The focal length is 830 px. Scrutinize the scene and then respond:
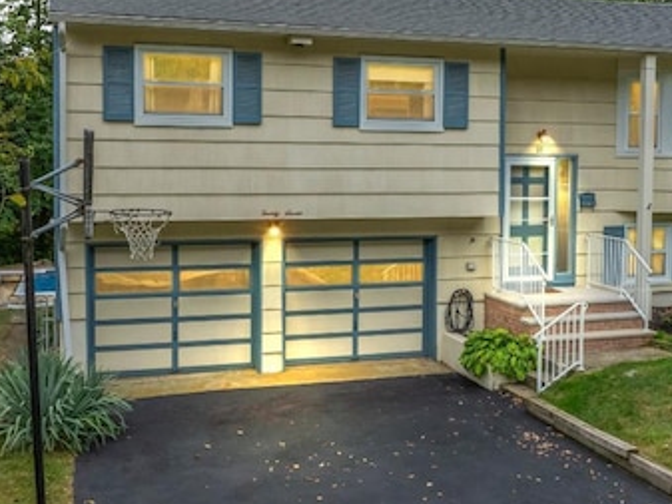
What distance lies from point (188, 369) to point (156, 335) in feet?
2.32

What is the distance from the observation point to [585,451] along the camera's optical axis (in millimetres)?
9066

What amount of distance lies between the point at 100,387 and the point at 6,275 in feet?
50.5

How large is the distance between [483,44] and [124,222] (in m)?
5.69

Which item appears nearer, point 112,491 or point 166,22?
point 112,491

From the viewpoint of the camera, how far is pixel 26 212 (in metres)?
5.77

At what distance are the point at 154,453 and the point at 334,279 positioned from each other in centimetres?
467

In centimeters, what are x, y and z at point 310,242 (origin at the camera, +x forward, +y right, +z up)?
(1303, -38, 16)

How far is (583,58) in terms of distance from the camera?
13612 mm

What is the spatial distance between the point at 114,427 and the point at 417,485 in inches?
148

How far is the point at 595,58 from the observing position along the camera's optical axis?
13.6m

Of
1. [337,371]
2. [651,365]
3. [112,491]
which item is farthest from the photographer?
[337,371]

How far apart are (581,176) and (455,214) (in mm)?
2731

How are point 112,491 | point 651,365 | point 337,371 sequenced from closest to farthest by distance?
point 112,491 < point 651,365 < point 337,371

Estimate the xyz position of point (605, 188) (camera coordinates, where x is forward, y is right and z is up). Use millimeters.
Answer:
(13954, 4621, 1096)

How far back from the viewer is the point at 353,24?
12.1 m

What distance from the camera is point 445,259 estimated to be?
44.0ft

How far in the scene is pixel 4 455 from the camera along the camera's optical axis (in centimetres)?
910

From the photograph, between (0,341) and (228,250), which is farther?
(0,341)

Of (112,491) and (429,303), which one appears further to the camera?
(429,303)

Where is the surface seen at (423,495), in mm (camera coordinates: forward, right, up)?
(7983, 850, -2337)

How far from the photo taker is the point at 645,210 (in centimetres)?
1306

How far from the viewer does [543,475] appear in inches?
331
